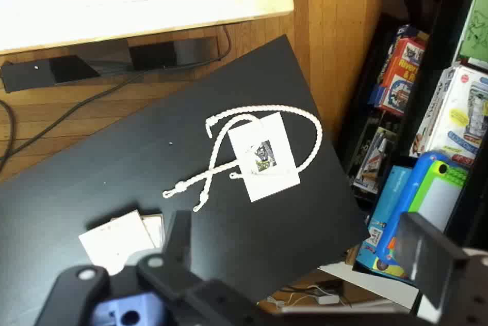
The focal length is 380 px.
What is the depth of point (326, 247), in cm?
96.7
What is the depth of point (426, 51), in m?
1.126
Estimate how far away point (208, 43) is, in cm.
113.5
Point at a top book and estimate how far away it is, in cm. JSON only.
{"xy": [117, 239], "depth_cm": 83.3}
